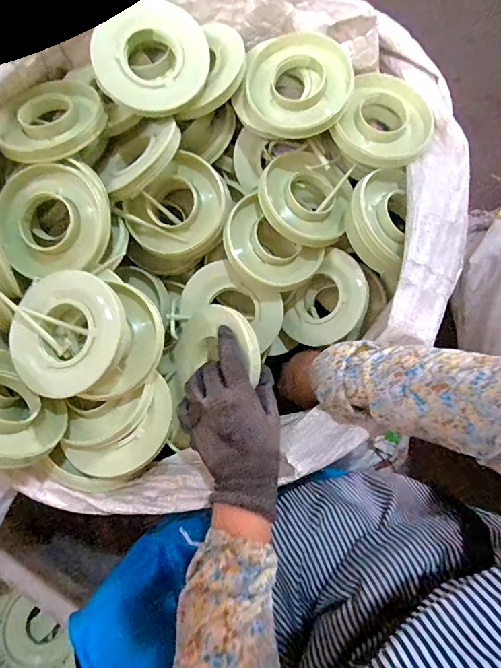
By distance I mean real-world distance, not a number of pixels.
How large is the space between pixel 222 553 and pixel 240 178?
452 millimetres

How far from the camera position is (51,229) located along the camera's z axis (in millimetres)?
503

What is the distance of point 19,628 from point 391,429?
711 millimetres

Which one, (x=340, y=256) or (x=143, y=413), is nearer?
(x=143, y=413)

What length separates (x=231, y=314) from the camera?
0.439m

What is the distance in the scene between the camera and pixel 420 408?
372 millimetres

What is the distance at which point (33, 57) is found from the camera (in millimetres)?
483

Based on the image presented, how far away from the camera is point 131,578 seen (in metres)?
0.447

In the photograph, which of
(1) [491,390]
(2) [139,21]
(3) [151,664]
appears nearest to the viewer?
(1) [491,390]

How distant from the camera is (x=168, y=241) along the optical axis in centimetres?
52.1

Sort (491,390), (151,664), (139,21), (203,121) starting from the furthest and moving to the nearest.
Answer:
(203,121) → (139,21) → (151,664) → (491,390)

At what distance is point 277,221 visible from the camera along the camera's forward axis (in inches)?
19.75

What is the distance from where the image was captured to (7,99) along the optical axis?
46.8cm

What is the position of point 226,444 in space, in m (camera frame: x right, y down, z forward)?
(-0.022, 0.103, 0.380)

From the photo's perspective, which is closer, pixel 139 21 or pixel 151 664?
pixel 151 664

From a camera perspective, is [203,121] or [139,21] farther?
[203,121]

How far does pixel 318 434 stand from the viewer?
0.460 m

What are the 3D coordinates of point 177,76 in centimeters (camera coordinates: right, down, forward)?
(-8.5, -30.1, 47.9)

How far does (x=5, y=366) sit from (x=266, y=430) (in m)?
0.299

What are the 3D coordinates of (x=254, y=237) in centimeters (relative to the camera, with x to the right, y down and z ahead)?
(0.5, -12.0, 50.6)

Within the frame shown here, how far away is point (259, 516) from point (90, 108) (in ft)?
1.651

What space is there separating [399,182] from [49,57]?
1.530 ft

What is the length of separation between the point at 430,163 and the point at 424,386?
0.992ft
